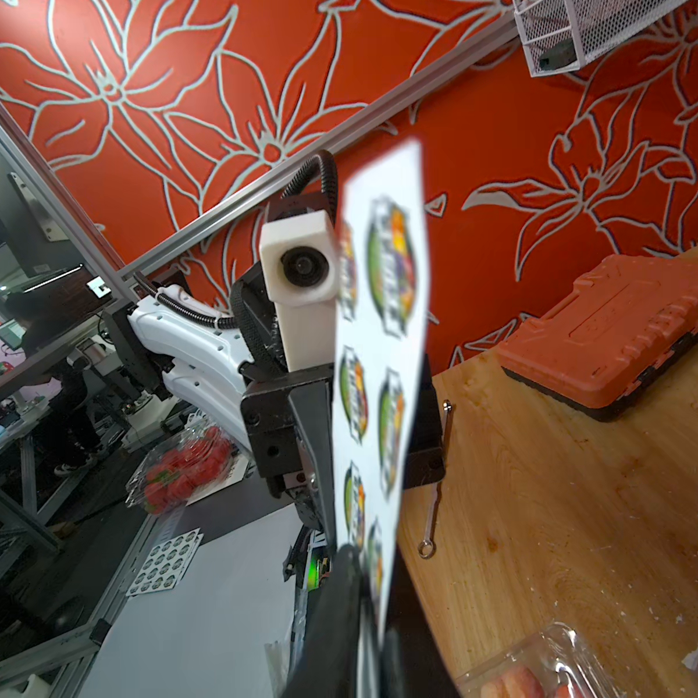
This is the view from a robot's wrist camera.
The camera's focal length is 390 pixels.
[INFO] width of the orange tool case (centimetres): 27.0
[INFO] sensor-to-small metal wrench distance (centimetres): 46.3
